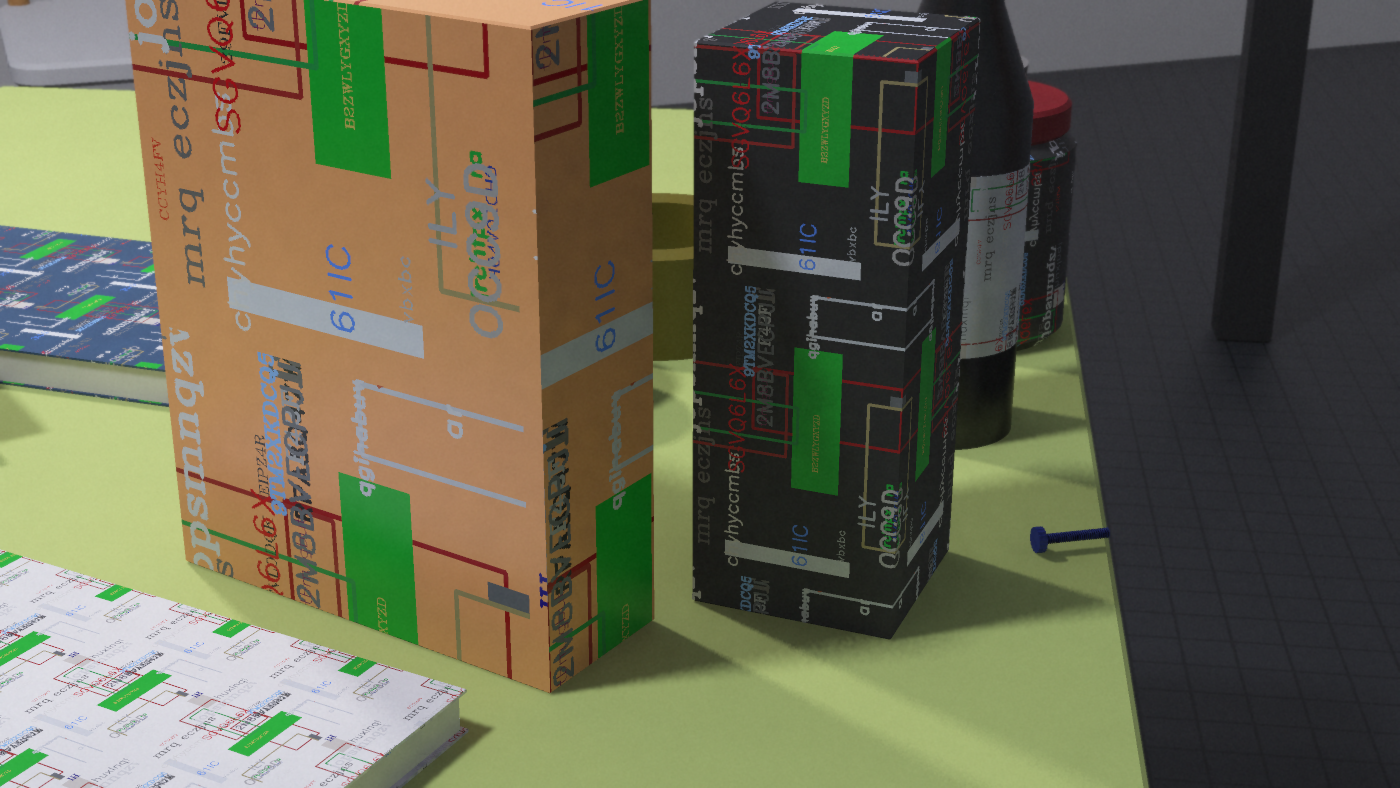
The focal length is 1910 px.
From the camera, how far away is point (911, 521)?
63.7cm

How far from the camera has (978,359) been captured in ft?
2.520

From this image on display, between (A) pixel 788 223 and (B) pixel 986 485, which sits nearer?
(A) pixel 788 223

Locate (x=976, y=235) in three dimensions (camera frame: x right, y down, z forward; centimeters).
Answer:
(10.8, -6.2, 74.7)

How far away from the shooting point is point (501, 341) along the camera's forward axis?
0.566 meters

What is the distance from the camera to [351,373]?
0.607 meters

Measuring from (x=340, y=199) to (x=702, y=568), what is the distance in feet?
0.580

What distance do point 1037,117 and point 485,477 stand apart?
36.5 cm

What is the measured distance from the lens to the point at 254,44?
584 millimetres

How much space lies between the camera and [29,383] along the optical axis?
0.841m

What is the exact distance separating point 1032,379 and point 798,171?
11.68 inches

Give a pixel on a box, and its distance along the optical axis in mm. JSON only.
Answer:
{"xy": [828, 307], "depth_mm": 601}

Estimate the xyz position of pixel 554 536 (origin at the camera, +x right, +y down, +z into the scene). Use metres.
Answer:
(-0.045, 0.044, 0.586)

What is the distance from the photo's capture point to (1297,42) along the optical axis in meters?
2.529

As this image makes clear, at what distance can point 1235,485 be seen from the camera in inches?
88.58

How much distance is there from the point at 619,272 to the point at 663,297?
0.908 ft

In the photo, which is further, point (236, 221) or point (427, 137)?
point (236, 221)

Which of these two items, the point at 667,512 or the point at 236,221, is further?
the point at 667,512
